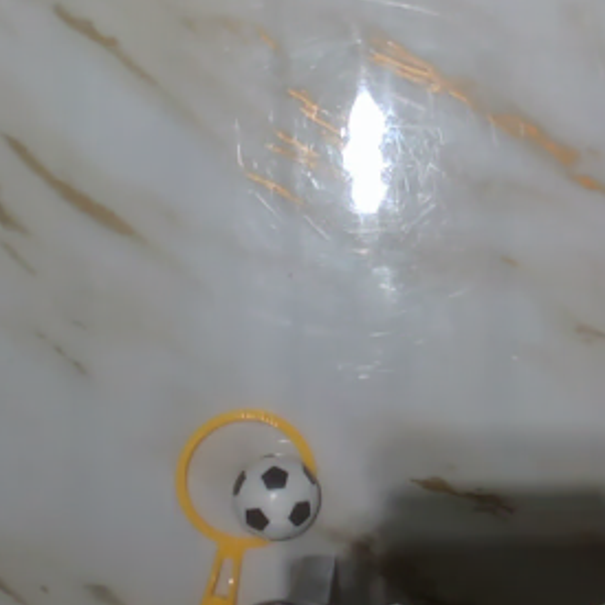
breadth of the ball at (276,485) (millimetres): 35
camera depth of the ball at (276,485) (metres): 0.40
